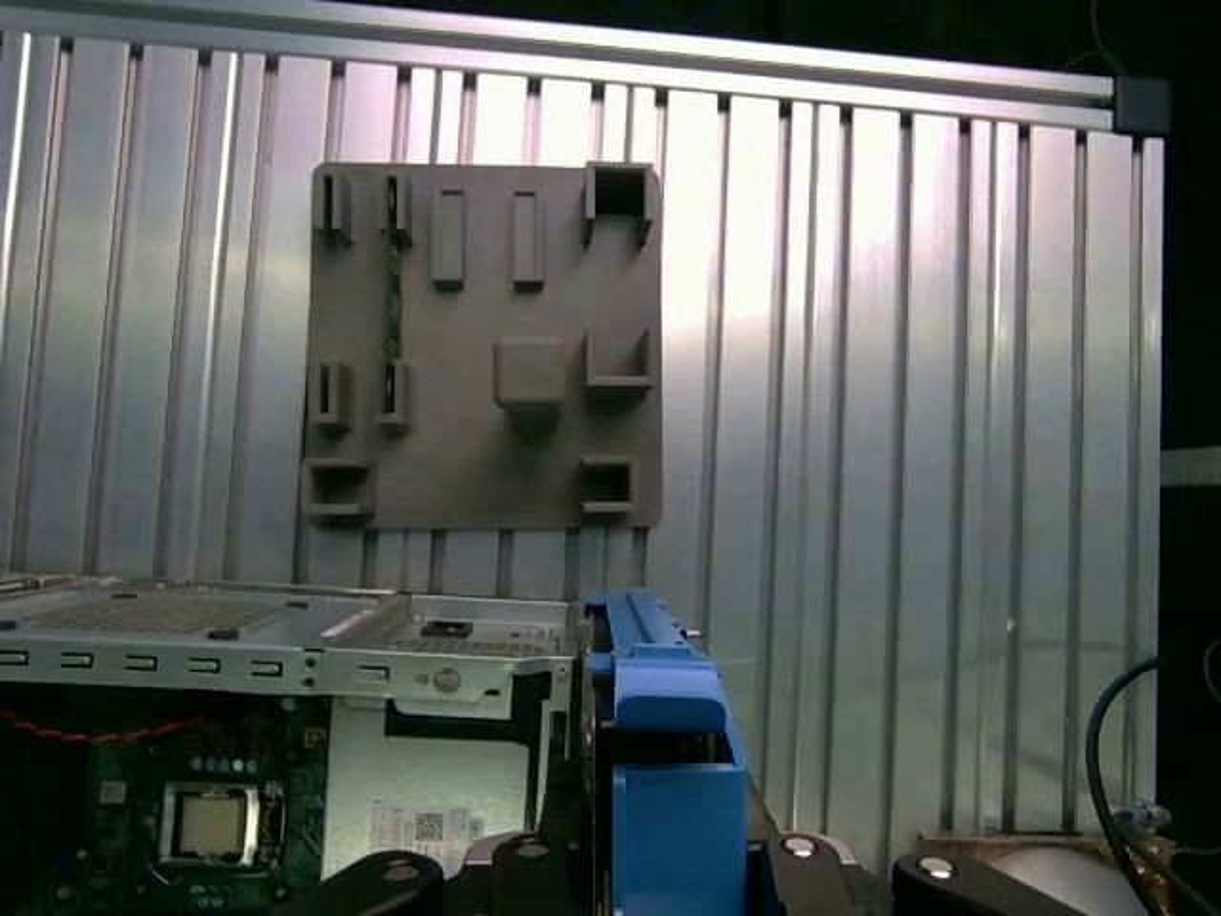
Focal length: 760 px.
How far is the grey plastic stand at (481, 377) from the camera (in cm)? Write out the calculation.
Physical size ~ 21.4 cm
Edges: (481, 166), (481, 527)
Size in the image = 527 - 166 = 361 px
Distance from the camera = focal length * physical size / size in the image = 760 * 21.4 / 361 = 45.1 cm
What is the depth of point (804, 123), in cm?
47.6
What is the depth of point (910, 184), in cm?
48.1
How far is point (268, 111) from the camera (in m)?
0.452
